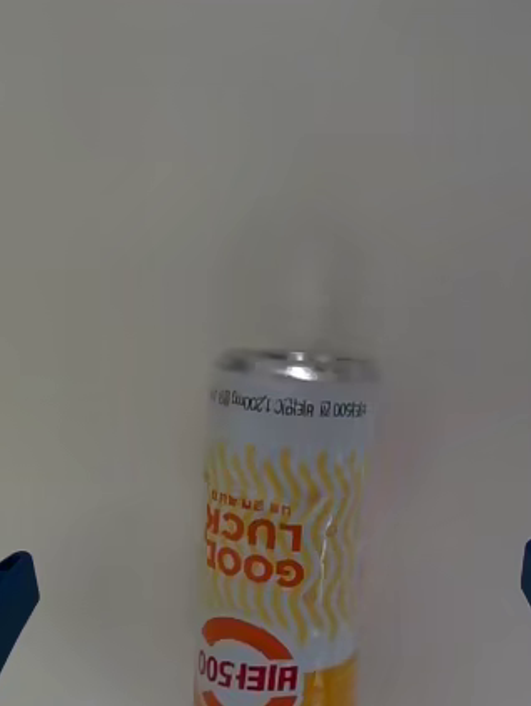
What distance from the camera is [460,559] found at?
20.8 cm

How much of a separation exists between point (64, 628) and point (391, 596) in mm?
139

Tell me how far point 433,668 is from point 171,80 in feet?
0.724

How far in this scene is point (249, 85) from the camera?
0.224 meters

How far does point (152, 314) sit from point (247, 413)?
77 mm

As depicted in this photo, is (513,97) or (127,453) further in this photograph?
(127,453)

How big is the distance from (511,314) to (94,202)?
0.154 m

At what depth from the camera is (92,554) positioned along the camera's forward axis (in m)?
0.260

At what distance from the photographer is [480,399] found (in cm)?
20.3

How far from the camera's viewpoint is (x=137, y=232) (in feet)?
0.795

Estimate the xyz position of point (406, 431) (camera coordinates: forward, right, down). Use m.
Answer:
(0.213, 0.046, 0.026)

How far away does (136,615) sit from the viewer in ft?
0.837

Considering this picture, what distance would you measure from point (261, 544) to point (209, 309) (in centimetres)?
8.9

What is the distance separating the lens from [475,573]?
20.6cm

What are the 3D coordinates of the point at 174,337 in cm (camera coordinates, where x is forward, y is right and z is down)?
(24.0, -3.3, -0.5)

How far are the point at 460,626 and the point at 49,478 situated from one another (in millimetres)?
165

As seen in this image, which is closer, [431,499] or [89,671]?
[431,499]

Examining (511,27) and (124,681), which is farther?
(124,681)

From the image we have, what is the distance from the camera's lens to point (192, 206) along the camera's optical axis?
9.23 inches

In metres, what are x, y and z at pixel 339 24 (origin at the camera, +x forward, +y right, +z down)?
(0.212, 0.024, -0.105)

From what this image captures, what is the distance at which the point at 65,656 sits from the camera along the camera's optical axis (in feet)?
0.880
